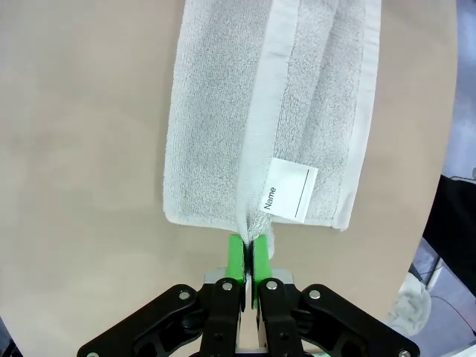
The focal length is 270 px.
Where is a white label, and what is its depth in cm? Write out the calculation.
Position in the image: (288, 192)
Endpoints: (281, 217), (295, 163)
Size in the image = √((295 - 281)² + (217 - 163)²) = 56 px
True size ≈ 4.9 cm
Depth = focal length × true size / size in the image = 270 × 4.9 / 56 = 23.6 cm
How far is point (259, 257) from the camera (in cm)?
12.5
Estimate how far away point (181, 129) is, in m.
0.21
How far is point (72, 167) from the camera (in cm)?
21.7
